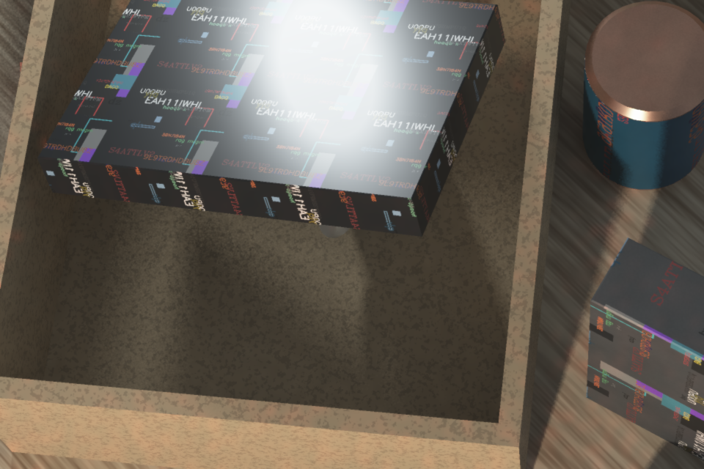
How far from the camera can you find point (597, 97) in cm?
118.2

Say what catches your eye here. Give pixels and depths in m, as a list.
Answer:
- can (644, 95): 1.174 m

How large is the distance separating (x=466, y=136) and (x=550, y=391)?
168mm

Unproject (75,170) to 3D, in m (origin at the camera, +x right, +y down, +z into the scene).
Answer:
(-0.151, -0.035, 1.164)

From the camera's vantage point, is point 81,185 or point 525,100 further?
point 525,100

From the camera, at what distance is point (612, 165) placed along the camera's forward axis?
4.098 feet

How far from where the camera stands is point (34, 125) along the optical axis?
47.11 inches

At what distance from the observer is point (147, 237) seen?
1.287 m

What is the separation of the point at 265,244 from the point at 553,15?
0.747 feet

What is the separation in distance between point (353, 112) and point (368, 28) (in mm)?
66

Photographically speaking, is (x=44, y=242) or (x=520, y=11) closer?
(x=44, y=242)

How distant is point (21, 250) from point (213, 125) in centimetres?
13.5

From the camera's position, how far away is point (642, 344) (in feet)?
3.555

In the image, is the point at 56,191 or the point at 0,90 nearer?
the point at 56,191

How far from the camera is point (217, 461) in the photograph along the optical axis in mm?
1210

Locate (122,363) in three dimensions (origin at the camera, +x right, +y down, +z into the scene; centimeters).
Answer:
(-13.6, 7.7, 126.0)

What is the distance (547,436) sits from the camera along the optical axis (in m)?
1.224

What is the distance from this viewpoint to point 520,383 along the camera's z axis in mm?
1112
